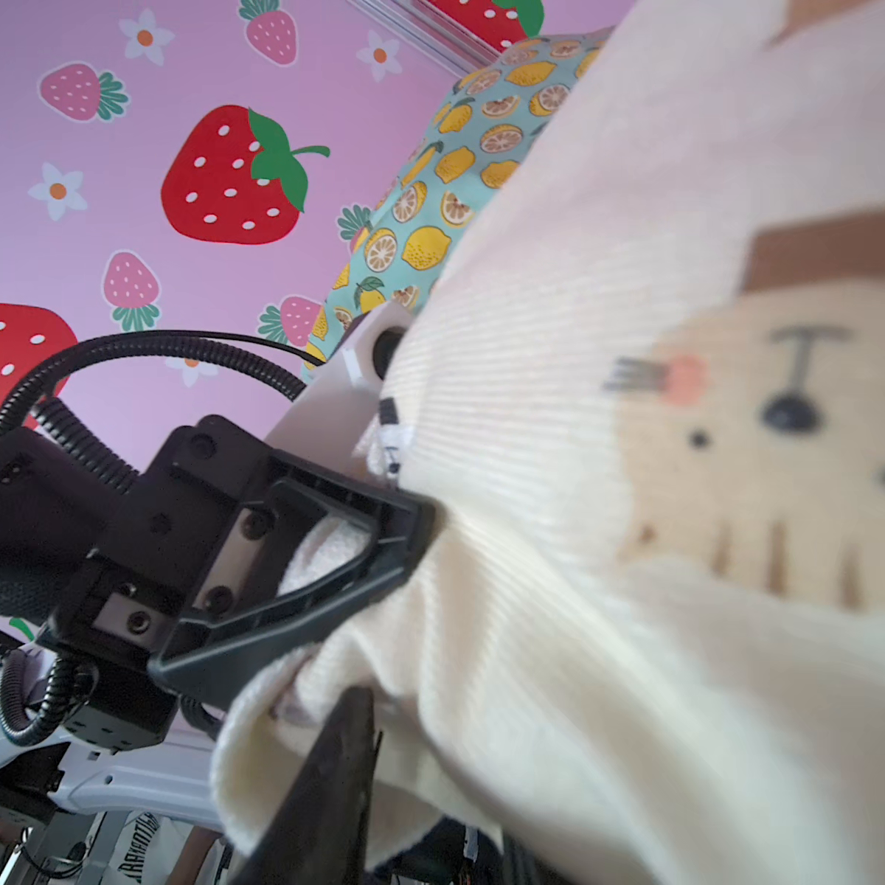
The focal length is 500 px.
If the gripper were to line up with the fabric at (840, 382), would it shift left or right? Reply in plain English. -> To bring the tool in line with the fabric at (840, 382), nudge it right.
